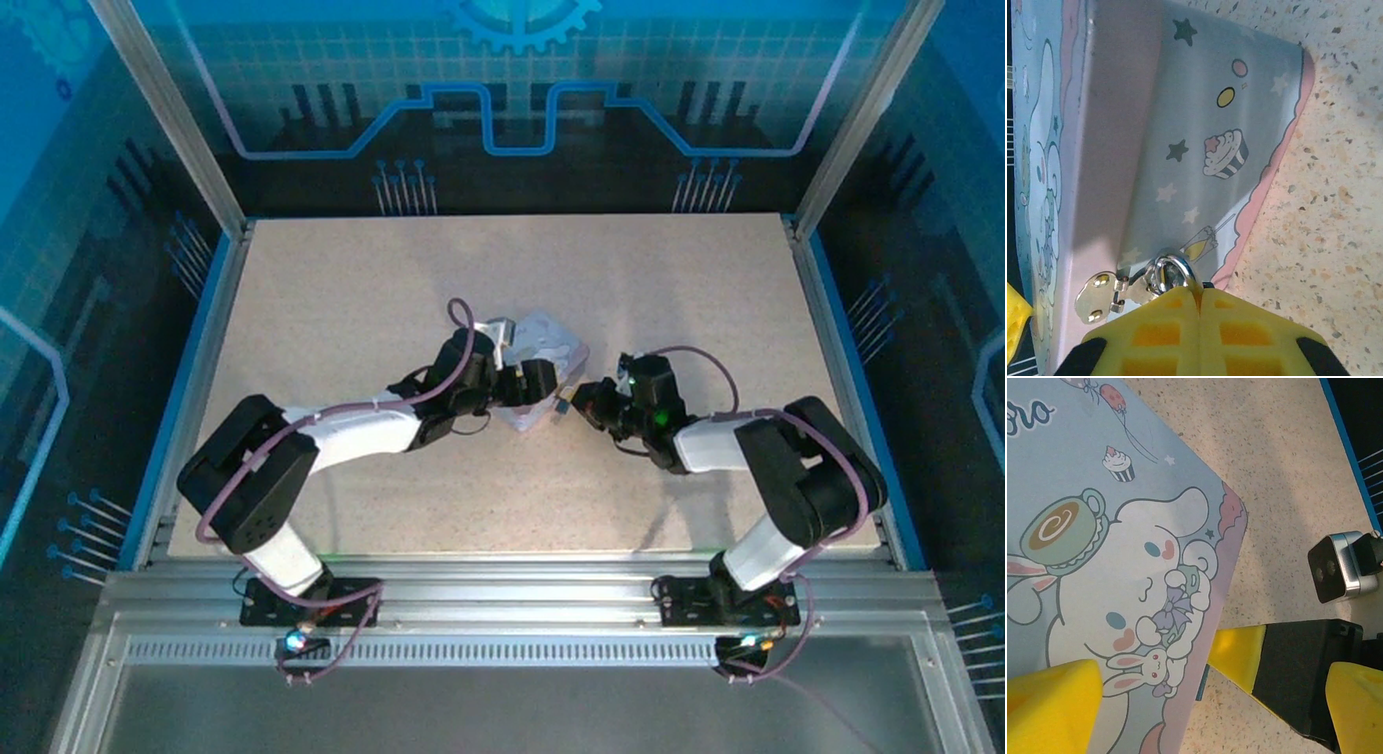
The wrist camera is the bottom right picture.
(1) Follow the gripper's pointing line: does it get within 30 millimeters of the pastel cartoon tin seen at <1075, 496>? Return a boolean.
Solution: False
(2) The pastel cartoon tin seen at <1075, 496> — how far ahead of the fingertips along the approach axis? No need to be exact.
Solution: About 4 centimeters
